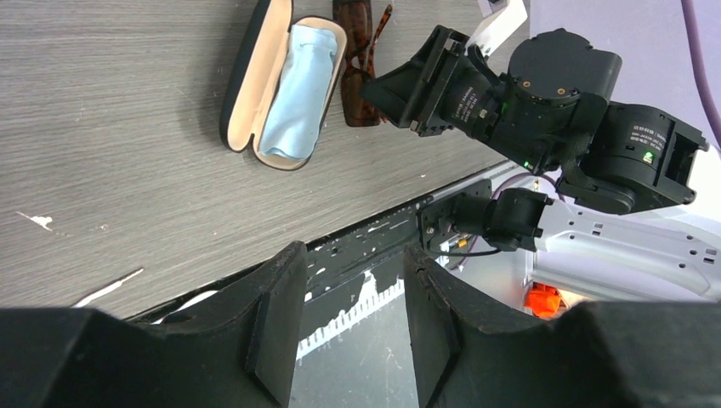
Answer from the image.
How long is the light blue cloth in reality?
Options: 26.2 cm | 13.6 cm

13.6 cm

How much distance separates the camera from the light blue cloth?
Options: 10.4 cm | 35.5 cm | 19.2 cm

35.5 cm

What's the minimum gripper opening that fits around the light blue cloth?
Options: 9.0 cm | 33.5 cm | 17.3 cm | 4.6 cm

4.6 cm

